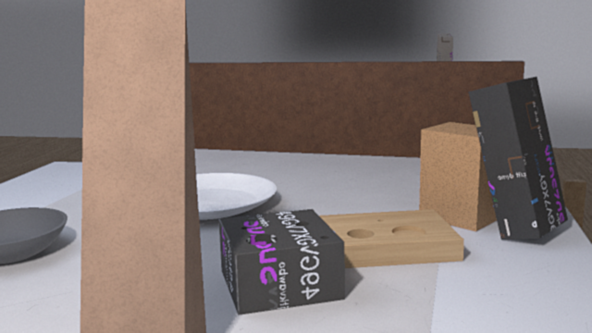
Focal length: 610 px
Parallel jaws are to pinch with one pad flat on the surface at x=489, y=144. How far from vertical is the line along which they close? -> ~90 degrees.
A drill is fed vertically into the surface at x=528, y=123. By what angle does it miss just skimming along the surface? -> ~17 degrees.
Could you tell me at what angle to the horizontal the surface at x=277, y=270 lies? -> ~90 degrees.
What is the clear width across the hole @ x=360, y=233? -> ~2.1 cm.
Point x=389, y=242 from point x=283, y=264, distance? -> ~10.1 cm.
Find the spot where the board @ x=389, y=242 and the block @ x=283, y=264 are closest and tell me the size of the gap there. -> ~0.4 cm.
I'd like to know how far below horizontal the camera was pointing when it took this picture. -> ~14 degrees.
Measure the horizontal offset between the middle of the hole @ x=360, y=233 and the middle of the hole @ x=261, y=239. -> ~9.8 cm.
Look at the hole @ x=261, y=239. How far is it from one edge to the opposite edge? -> ~2.0 cm.
